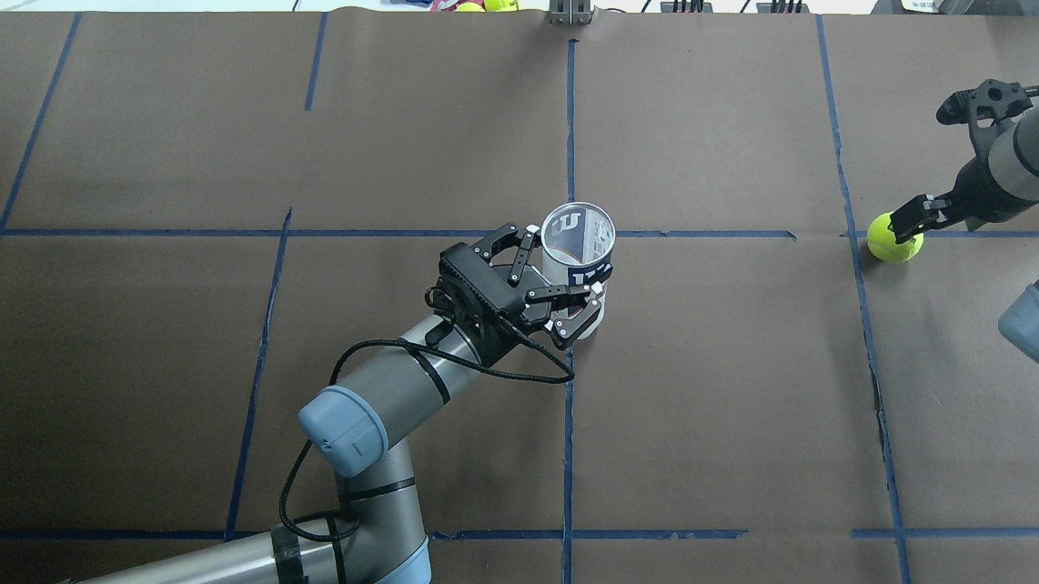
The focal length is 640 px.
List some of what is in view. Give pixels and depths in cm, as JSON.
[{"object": "aluminium frame post", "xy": [569, 3], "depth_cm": 99.2}]
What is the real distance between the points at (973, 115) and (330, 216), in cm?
79.9
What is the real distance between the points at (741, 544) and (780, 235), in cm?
42.0
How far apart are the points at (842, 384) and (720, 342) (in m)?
0.164
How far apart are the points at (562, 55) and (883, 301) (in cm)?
60.7
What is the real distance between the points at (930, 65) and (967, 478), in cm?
64.1
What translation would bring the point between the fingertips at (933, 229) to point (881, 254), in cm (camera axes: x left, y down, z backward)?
2.9, 2.4, -7.5
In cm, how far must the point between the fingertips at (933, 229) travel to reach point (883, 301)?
11.7
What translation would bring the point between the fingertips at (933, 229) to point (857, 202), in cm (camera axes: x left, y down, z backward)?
3.8, -5.6, -13.0
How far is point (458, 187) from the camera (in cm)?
92.5
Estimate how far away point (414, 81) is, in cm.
98.5
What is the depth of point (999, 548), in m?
0.757
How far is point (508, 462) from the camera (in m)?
0.787
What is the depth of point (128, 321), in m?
0.850
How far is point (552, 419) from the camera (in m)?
0.801
